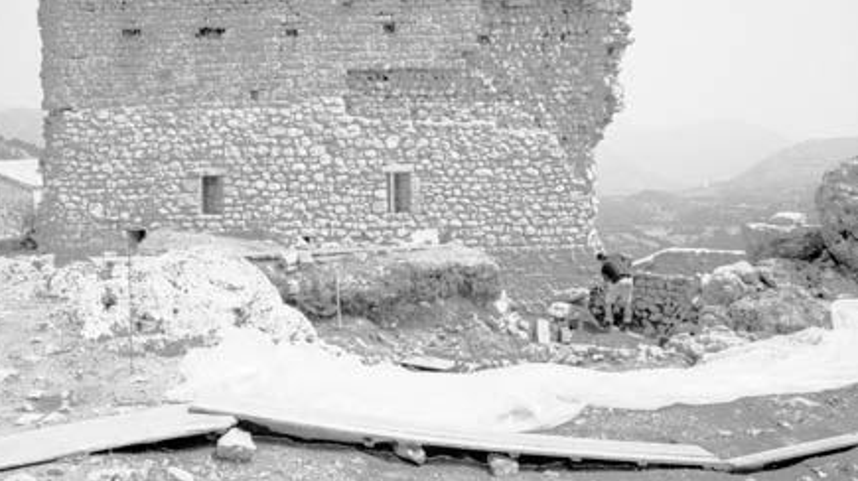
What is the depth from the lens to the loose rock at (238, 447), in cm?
588.3
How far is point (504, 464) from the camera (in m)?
6.152
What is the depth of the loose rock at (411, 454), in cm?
619.5
